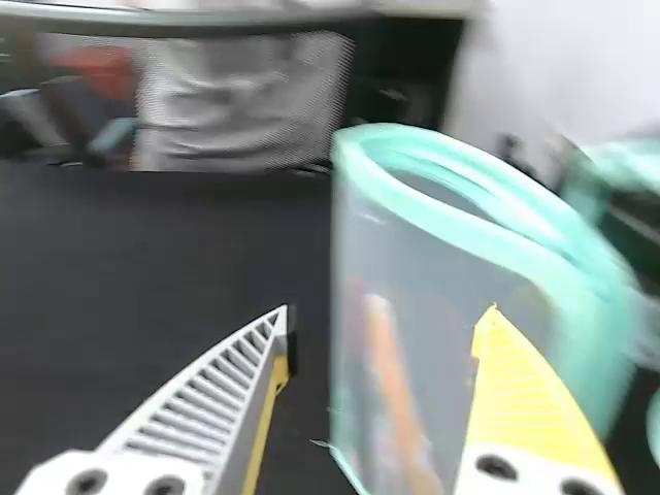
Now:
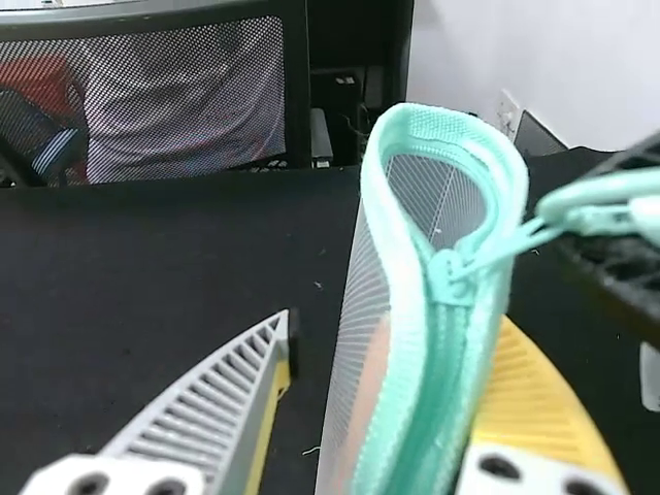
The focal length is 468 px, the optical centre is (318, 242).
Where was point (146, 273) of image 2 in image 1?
[191, 260]
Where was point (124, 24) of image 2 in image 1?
[195, 28]
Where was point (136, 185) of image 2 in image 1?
[188, 177]
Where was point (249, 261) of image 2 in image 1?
[285, 259]
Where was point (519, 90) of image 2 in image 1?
[566, 118]
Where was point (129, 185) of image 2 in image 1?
[181, 176]
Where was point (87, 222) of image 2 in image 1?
[141, 207]
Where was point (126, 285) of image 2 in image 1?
[172, 268]
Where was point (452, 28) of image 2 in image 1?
[504, 50]
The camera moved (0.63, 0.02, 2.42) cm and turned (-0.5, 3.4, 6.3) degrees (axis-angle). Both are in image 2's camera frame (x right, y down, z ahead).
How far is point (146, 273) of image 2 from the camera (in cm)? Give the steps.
In image 1: (191, 260)
Lens distortion: small
Corrected for the turn = (191, 260) rotated by (0.5, -3.4, -6.3) degrees = (163, 272)
Parallax in x = 163 − 146 = 17 px
Pixels from centre = 163 − 318 = -155 px
Depth = (focal length × move right − pixels from centre × move ahead) / parallax = (468 × 0.63 − (-155) × 2.42) / 17 = (294.84 − (-375.1)) / 17 = 669.94 / 17 = 39.4 cm
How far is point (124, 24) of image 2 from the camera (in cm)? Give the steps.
In image 1: (195, 28)
Lens distortion: small
Corrected for the turn = (195, 28) rotated by (0.5, -3.4, -6.3) degrees = (141, 36)
Parallax in x = 141 − 124 = 17 px
Pixels from centre = 141 − 318 = -177 px
Depth = (focal length × move right − pixels from centre × move ahead) / parallax = (468 × 0.63 − (-177) × 2.42) / 17 = (294.84 − (-428.34)) / 17 = 723.18 / 17 = 42.5 cm
